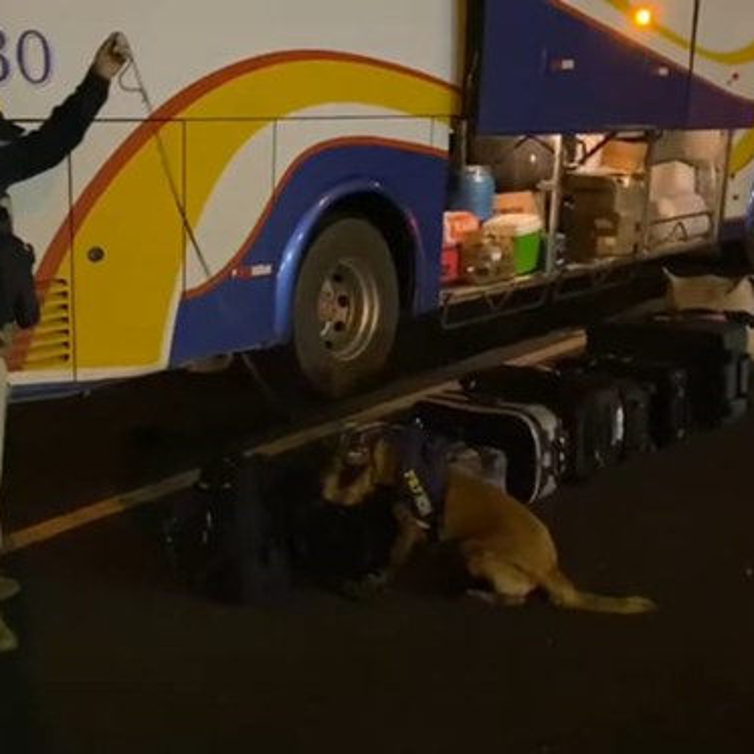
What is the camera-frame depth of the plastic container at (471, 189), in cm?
875.8
